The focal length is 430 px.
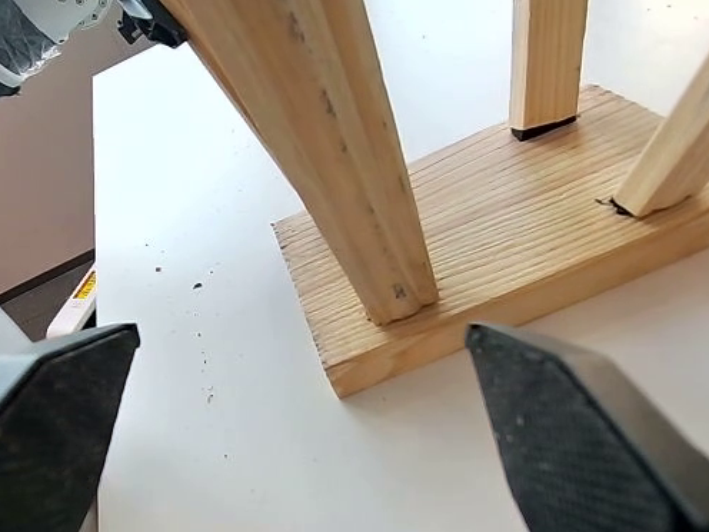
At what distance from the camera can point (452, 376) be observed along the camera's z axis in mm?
217

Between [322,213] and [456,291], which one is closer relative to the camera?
[322,213]

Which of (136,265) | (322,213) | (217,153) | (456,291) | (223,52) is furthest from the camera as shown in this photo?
(217,153)

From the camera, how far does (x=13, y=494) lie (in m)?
0.055

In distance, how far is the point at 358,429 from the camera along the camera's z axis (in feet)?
0.684

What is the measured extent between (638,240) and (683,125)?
0.054m

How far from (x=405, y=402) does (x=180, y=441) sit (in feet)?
0.417

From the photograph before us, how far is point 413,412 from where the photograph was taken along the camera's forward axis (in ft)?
0.683

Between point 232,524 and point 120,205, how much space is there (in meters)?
0.355

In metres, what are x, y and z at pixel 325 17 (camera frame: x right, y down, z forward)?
(-0.008, -0.063, 0.117)

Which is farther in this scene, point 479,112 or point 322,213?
point 479,112

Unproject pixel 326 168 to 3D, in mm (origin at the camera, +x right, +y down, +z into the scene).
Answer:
(-10, -32, 148)

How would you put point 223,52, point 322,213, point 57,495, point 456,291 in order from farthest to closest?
1. point 456,291
2. point 322,213
3. point 223,52
4. point 57,495

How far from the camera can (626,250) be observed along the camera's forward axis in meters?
0.218

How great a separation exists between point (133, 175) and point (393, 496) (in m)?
0.437

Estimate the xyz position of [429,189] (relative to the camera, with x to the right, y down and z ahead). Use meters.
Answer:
(0.046, -0.047, 0.280)

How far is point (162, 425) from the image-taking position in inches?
9.41

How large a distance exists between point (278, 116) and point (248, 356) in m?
0.167

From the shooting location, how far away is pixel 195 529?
0.193 m

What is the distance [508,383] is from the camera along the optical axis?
8.4cm

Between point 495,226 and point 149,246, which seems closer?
point 495,226

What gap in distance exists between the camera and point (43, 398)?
6.3 cm

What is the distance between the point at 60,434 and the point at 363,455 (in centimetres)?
15.6
